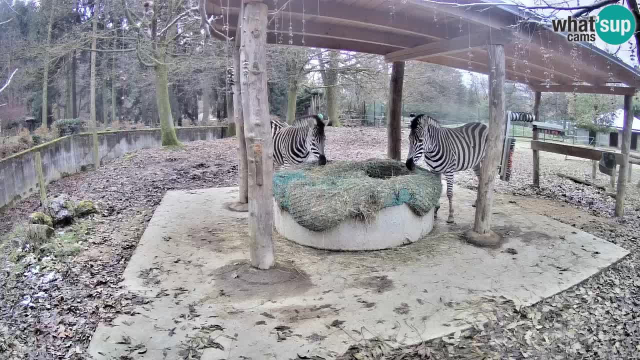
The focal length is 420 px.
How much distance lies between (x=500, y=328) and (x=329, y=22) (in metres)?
4.70

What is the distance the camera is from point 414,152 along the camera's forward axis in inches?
276

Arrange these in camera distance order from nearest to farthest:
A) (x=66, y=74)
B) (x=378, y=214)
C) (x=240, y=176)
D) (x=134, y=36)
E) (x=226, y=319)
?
(x=226, y=319), (x=378, y=214), (x=240, y=176), (x=134, y=36), (x=66, y=74)

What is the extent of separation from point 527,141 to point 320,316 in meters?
16.2

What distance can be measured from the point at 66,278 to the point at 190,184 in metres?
5.72

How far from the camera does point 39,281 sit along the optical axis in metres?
4.70

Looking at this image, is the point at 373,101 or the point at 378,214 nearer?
the point at 378,214

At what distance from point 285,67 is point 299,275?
13.9 meters

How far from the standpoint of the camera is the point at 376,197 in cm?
548

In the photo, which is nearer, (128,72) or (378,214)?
(378,214)

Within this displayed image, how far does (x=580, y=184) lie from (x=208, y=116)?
22.3m

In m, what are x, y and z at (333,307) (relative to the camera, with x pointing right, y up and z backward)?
(0.13, -1.23, -4.04)

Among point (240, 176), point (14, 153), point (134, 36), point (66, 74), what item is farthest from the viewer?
point (66, 74)

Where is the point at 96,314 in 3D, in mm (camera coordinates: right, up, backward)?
(-2097, -1258, -3922)

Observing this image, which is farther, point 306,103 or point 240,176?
point 306,103

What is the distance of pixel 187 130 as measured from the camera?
20.2 metres

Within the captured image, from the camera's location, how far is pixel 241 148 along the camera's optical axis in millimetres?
7410

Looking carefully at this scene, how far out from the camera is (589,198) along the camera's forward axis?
8984 millimetres

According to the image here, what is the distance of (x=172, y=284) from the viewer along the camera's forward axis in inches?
180

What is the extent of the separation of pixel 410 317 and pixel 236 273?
6.63 feet

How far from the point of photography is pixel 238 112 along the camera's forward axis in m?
7.21

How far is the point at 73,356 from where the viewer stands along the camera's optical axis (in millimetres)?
3254

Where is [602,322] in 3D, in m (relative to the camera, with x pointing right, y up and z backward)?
(2.71, -1.36, -4.02)
